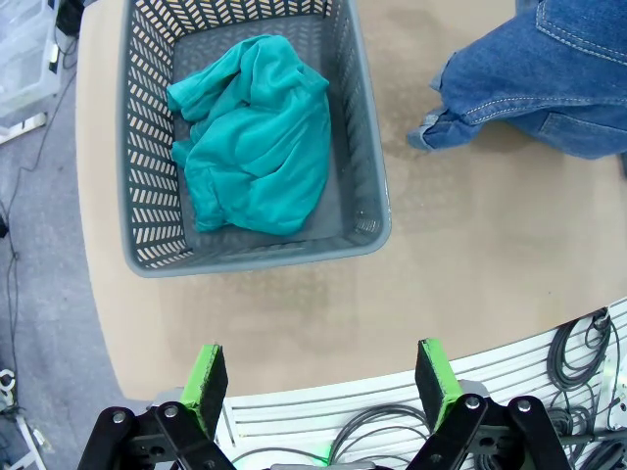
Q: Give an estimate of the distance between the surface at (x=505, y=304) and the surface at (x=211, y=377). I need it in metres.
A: 0.404m.
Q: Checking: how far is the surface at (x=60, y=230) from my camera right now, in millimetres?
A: 1272mm.
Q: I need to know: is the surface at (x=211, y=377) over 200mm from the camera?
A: No.
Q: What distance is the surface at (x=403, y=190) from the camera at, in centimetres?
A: 39.7cm.
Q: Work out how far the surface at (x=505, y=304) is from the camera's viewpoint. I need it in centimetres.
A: 40.1cm.
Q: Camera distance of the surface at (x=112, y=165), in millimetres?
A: 395mm.
